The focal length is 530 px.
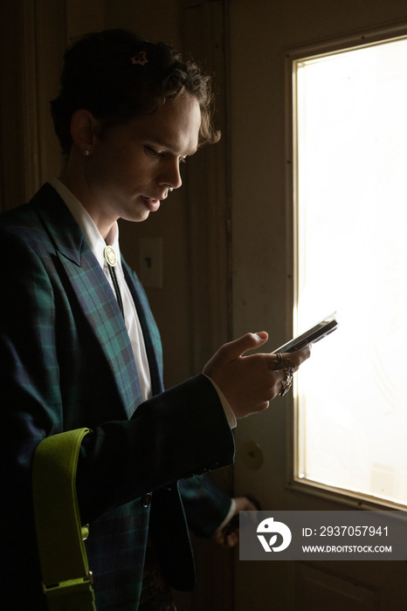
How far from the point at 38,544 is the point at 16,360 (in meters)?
0.24

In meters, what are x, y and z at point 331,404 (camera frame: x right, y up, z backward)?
(0.29, -0.22, -1.20)

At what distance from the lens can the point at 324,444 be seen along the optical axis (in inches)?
48.2

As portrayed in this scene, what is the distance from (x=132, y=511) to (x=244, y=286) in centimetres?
63

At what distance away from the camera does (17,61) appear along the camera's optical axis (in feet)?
4.38

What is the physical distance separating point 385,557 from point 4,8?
5.21 feet

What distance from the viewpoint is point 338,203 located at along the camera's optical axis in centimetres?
114

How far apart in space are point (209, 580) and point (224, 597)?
0.06m

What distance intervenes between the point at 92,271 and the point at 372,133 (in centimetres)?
64

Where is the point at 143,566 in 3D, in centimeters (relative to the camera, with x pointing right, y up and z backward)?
(-10, -44, -90)

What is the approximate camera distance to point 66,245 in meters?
0.82

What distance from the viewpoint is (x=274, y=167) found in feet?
4.01

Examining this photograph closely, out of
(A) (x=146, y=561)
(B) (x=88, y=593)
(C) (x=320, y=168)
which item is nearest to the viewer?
(B) (x=88, y=593)

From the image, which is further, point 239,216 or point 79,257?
point 239,216

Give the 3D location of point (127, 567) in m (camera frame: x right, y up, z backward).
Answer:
(-0.12, -0.42, -0.84)

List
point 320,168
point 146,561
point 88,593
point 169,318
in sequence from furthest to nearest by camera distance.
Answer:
1. point 169,318
2. point 320,168
3. point 146,561
4. point 88,593

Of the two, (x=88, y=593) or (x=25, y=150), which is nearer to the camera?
(x=88, y=593)

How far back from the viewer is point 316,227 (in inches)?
46.6

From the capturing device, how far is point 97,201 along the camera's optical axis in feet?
2.94

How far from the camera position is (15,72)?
1343 millimetres

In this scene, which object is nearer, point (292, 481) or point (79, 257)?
point (79, 257)

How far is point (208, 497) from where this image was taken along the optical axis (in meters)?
1.13

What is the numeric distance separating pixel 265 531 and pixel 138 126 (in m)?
1.00
